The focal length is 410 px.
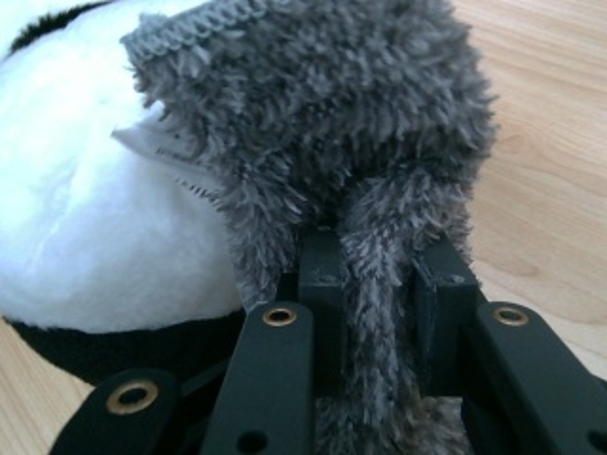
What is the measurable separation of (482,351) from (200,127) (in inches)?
2.61

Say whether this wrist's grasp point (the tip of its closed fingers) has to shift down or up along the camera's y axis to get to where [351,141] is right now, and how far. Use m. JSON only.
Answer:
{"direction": "up", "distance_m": 0.024}

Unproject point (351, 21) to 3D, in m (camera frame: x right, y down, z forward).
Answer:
(0.009, -0.038, 0.075)

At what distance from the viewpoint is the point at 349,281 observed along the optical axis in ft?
0.273

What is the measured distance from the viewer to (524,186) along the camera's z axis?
0.641ft

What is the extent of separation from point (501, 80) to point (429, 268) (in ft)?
0.674

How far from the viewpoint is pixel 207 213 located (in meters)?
0.103

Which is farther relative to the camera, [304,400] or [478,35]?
[478,35]

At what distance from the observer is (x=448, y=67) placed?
0.076 meters

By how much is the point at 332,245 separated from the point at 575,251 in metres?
0.144

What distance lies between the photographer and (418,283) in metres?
0.079

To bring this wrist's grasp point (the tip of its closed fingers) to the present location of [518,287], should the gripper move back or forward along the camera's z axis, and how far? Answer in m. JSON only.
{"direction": "forward", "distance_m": 0.061}

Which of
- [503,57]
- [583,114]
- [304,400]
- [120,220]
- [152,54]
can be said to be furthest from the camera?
[503,57]

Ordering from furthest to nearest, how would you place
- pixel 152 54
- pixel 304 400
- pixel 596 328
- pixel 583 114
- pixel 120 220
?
pixel 583 114, pixel 596 328, pixel 120 220, pixel 152 54, pixel 304 400

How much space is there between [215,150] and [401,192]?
1.53 inches

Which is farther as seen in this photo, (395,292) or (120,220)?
(120,220)

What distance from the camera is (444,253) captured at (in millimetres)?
81

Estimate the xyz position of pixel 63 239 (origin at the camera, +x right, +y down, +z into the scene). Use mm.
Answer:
(-67, 3, 120)

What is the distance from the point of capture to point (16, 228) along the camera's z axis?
0.123 metres

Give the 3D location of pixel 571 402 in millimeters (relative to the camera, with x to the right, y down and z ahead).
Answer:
(33, 22, 48)

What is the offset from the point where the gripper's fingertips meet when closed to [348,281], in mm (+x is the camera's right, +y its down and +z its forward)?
(-9, 4, -28)

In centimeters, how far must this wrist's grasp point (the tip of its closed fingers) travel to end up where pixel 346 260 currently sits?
2.8

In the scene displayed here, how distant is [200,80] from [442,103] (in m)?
0.046

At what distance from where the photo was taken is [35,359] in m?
0.216

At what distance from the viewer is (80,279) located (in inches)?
4.83

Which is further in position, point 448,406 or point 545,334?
point 448,406

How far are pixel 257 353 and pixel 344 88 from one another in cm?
5.0
